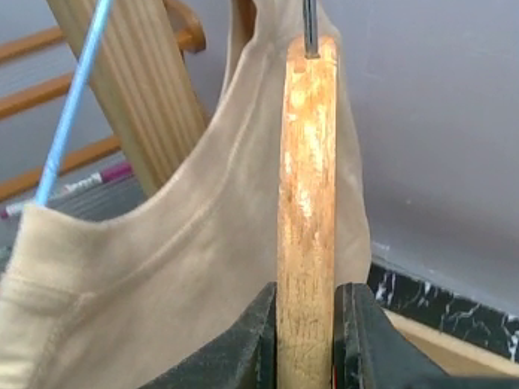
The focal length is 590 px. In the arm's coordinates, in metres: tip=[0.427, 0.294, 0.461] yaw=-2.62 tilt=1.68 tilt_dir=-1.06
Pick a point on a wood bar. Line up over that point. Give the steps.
Wood bar: at (304, 194)
Going straight down, the gripper lands at: (315, 293)
Gap right in the image: about 0.002 m
Gap up in the image: about -0.013 m, after correcting for the viewing angle (in raw pixels, the point is above the landing spot)
Image right, in the arm's axes = (cos(yaw), sin(yaw)) = (cos(-2.62), sin(-2.62)) = (-0.867, -0.498)
Image up, in the arm's axes = (-sin(yaw), cos(yaw)) = (0.498, -0.867)
Move = gap right * image right + gap up * image up = 0.002 * (-0.867, -0.498) + (-0.013) * (0.498, -0.867) = (-0.008, 0.010) m
Goal = tip + move = (0.427, 0.294) + (-0.008, 0.010) = (0.419, 0.304) m
Distance to move = sqrt((-0.008)^2 + 0.010^2) = 0.013 m
Lined up before moving (within 0.02 m)? 0.013 < 0.02, so yes
